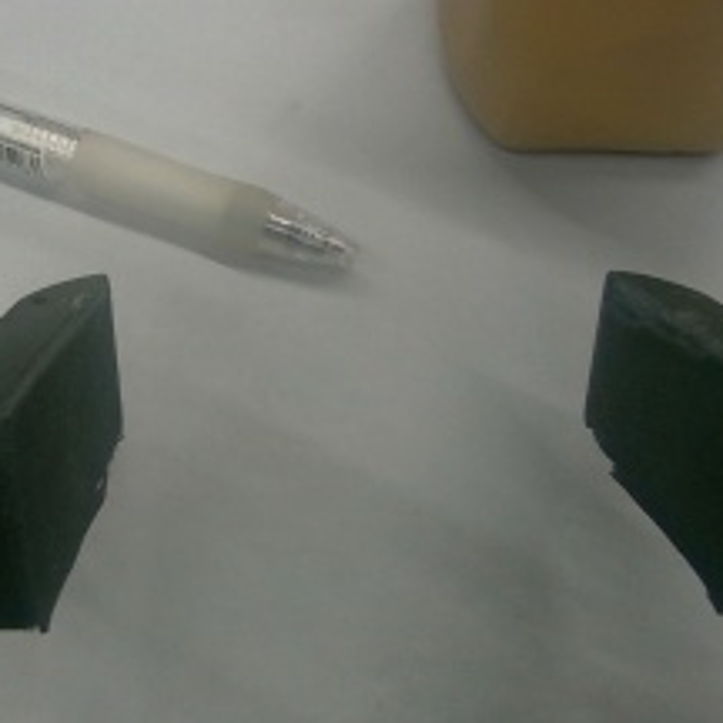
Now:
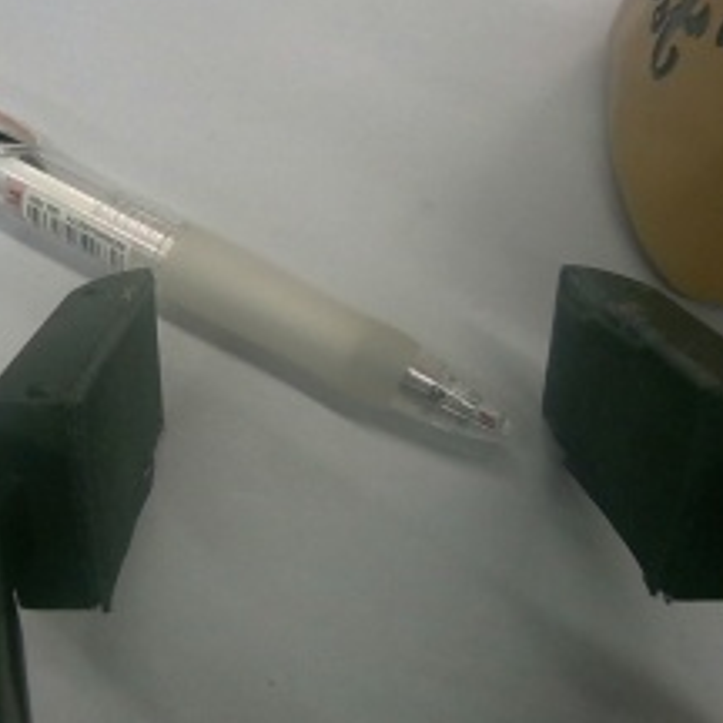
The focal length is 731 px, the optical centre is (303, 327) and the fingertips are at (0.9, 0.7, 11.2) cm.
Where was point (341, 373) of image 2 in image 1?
[217, 230]
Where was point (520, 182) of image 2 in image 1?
[375, 82]
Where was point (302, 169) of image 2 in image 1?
[189, 88]
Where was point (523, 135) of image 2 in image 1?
[375, 46]
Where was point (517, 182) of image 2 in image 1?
[372, 82]
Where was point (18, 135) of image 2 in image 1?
out of view
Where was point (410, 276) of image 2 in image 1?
[286, 160]
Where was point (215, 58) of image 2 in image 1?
[113, 11]
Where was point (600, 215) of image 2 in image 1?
[443, 102]
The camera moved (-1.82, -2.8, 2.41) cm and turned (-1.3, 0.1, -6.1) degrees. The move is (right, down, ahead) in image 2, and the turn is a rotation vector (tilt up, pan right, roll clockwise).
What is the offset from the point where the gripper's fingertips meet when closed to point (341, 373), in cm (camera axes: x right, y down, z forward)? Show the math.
In image 1: (217, 230)
Lens distortion: small
Corrected for the turn = (217, 230) rotated by (1.3, -0.1, 6.1) degrees = (227, 204)
Disparity in y = 204 - 373 = -169 px
Pixels from centre = 204 - 327 = -123 px
Depth = (focal length * move down - pixels from centre * move ahead) / disparity = (731 * (-2.8) - (-123) * 2.41) / (-169) = (-2046.8 - (-296.43)) / (-169) = -1750.37 / (-169) = 10.4 cm
Right of the camera = (x - centre x) * depth / focal length = (341 - 303) * 10.4 / 731 = 0.5 cm
Down from the camera = (y - centre y) * depth / focal length = (373 - 327) * 10.4 / 731 = 0.7 cm
From the fingertips = (right, down, depth) - fingertips = (0.5, 0.7, 10.4) - (0.9, 0.7, 11.2) = (-0.4, 0.0, -0.8) cm
If I closed now, would that point be between the fingertips? yes
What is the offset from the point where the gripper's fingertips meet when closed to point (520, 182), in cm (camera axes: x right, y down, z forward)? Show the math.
In image 1: (375, 82)
Lens distortion: small
Corrected for the turn = (375, 82) rotated by (1.3, -0.1, 6.1) degrees = (401, 73)
Disparity in x = 401 - 520 = -119 px
Pixels from centre = 401 - 303 = 98 px
Depth = (focal length * move right - pixels from centre * move ahead) / disparity = (731 * (-1.82) - 98 * 2.41) / (-119) = (-1330.42 - 236.18) / (-119) = -1566.6 / (-119) = 13.2 cm
Right of the camera = (x - centre x) * depth / focal length = (520 - 303) * 13.2 / 731 = 3.9 cm
Down from the camera = (y - centre y) * depth / focal length = (182 - 327) * 13.2 / 731 = -2.6 cm
From the fingertips = (right, down, depth) - fingertips = (3.9, -2.6, 13.2) - (0.9, 0.7, 11.2) = (3.0, -3.3, 2.0) cm
If I closed now, would that point be between the fingertips? no
